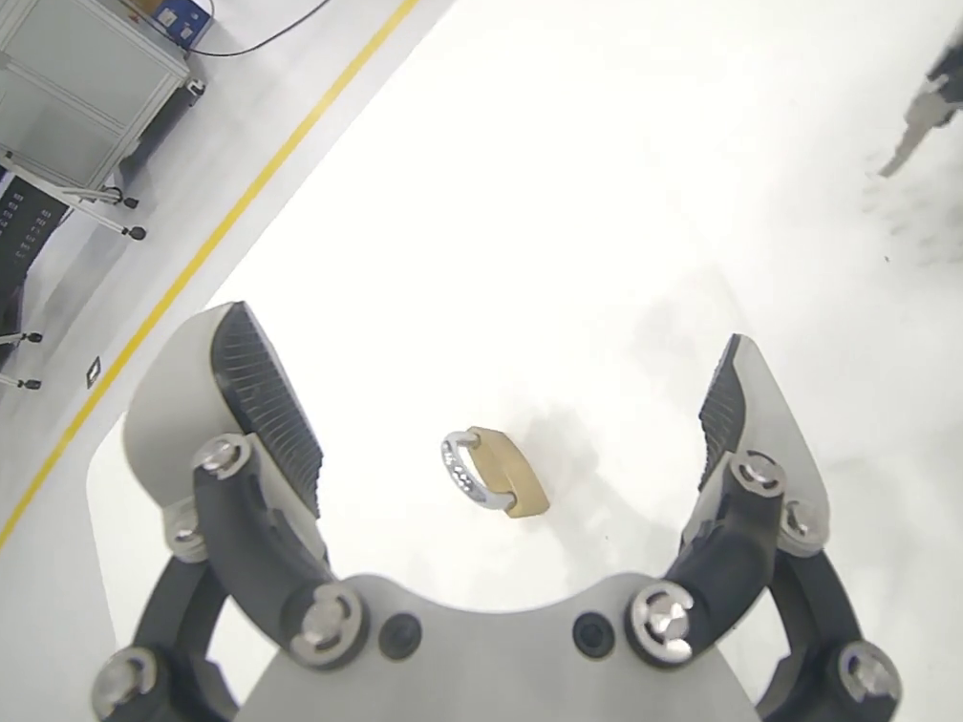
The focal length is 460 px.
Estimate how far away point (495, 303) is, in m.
0.26
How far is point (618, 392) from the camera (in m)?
0.22
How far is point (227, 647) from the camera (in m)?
0.27
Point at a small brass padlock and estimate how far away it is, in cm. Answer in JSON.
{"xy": [513, 489], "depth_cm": 19.9}
